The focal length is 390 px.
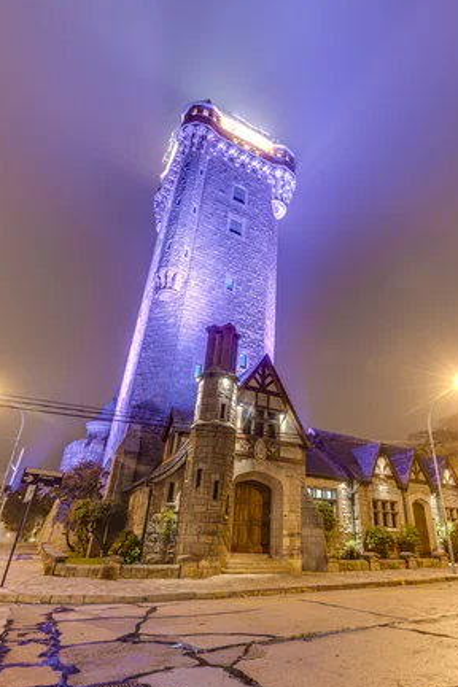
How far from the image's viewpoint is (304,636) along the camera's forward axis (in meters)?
5.52

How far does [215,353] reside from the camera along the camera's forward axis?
17.6 m

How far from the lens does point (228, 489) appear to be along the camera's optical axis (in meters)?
15.0

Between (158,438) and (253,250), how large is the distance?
18.9 m

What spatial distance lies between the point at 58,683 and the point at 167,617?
357cm

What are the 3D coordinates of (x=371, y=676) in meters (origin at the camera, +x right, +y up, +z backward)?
(1.44, -3.31, -3.84)

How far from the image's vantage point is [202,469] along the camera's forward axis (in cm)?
1495

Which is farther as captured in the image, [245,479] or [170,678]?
[245,479]

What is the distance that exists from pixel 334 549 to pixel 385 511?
243 inches

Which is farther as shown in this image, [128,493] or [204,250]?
[204,250]

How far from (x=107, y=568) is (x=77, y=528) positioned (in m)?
9.63

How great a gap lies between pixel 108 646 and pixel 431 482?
2618 centimetres

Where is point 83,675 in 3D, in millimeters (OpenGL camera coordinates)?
(-1424, -3296, -4122)

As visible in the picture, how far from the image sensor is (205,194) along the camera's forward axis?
113 feet

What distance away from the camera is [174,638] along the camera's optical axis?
18.2 feet

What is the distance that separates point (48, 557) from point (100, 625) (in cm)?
1007

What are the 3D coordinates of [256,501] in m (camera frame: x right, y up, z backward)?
(1.33, -6.93, -17.25)

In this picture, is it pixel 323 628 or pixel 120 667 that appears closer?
pixel 120 667

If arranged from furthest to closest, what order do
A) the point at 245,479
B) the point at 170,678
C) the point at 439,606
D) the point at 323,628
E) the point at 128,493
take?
1. the point at 128,493
2. the point at 245,479
3. the point at 439,606
4. the point at 323,628
5. the point at 170,678

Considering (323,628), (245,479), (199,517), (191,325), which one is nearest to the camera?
(323,628)

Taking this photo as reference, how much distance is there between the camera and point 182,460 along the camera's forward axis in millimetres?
16659

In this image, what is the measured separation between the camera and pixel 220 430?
15.6 meters

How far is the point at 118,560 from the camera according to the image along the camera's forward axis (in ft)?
42.0
